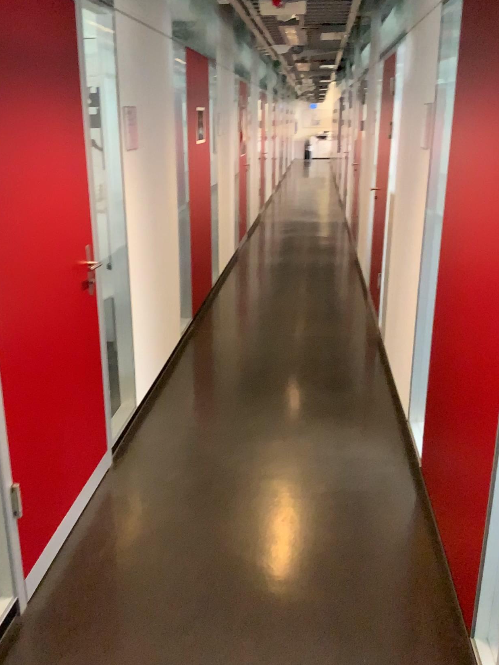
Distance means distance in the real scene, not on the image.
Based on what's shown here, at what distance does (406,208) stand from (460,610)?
207 centimetres

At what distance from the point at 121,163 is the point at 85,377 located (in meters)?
1.19

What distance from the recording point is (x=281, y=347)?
488 centimetres

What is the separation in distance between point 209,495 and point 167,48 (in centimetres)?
264

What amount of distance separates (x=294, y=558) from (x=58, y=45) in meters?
2.14

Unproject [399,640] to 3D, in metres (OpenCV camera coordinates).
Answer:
(0.49, 1.01, 2.16)

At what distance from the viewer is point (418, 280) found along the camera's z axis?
3.21 meters

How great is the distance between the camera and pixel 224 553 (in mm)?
2579

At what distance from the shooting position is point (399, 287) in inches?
141

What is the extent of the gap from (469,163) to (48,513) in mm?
1997

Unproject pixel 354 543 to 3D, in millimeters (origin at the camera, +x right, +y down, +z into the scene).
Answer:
(422, 851, 2639)

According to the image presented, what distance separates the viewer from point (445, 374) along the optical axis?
2.22 m

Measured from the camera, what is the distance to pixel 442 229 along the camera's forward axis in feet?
7.36

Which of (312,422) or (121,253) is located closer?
(121,253)

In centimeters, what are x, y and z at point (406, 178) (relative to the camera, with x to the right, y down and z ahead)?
(84, -83, 348)

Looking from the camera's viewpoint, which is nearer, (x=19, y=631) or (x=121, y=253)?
(x=19, y=631)

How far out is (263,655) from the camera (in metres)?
2.09

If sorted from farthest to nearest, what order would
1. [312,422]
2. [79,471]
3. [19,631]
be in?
1. [312,422]
2. [79,471]
3. [19,631]

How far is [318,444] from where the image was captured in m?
3.43

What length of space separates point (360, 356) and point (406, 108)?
189 cm

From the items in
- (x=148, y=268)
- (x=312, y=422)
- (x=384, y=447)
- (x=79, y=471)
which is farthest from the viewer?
(x=148, y=268)

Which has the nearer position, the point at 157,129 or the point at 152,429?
the point at 152,429

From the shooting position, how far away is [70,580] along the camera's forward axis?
7.95ft
